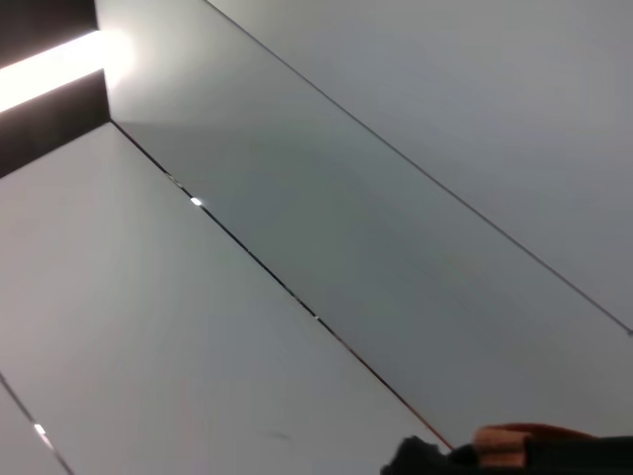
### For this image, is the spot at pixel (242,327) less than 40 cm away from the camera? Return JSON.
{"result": false}

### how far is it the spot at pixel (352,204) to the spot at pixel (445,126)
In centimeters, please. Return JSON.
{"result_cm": 19.1}

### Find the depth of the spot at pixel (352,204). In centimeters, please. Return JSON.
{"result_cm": 72.7}

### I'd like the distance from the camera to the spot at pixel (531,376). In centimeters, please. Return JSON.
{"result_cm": 65.8}

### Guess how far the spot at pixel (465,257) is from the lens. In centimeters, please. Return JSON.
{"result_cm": 63.7}

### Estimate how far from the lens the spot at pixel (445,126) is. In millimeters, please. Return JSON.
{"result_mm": 565}

